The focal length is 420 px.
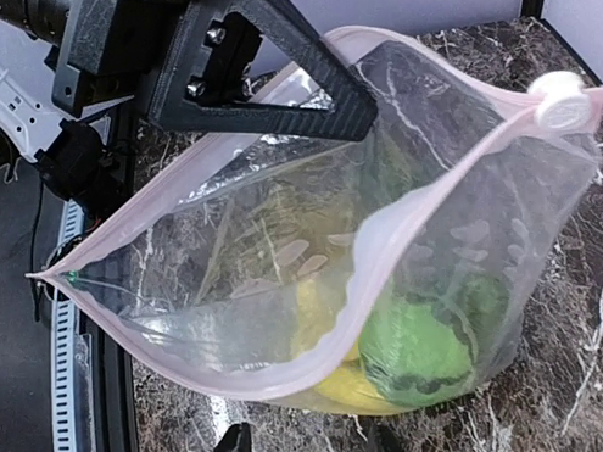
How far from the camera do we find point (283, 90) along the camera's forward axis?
15.1 centimetres

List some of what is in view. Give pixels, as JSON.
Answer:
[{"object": "zipper", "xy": [411, 204]}, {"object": "white slider", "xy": [559, 100]}]

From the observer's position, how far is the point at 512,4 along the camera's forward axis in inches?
24.04

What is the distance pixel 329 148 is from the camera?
16.4 cm

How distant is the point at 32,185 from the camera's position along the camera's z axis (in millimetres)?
623

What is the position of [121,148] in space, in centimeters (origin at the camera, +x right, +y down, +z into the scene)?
(-27.9, -12.1, 60.0)

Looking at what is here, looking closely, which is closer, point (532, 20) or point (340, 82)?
point (340, 82)

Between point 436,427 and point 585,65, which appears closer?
point 436,427

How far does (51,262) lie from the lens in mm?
526

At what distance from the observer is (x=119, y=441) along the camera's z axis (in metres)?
0.387

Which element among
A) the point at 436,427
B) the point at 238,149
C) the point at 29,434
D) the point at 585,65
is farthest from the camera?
the point at 585,65

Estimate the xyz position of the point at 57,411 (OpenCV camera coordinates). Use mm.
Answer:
(-298, 224, 415)

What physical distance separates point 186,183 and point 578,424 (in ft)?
1.309

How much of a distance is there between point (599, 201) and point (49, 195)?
791 millimetres

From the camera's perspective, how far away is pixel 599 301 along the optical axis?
0.357 meters

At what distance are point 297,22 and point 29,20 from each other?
4.87 inches

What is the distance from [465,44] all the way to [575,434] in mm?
553

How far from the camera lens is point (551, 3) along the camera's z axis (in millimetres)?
567
